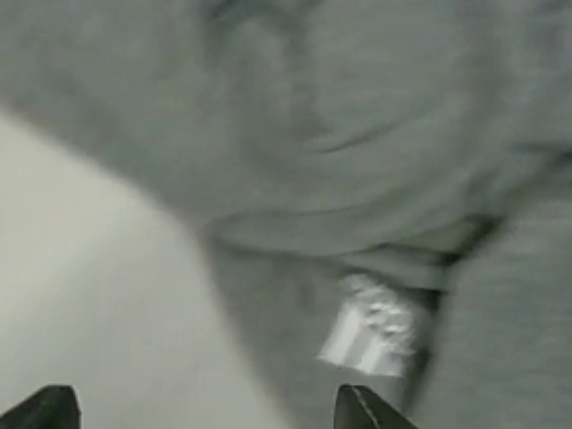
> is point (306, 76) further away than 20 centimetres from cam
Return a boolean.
true
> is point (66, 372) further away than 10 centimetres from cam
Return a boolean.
true
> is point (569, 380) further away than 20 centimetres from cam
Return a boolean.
true
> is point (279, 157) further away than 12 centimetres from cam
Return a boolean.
true
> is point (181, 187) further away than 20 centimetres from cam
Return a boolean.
true
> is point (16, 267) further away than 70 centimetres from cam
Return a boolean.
false
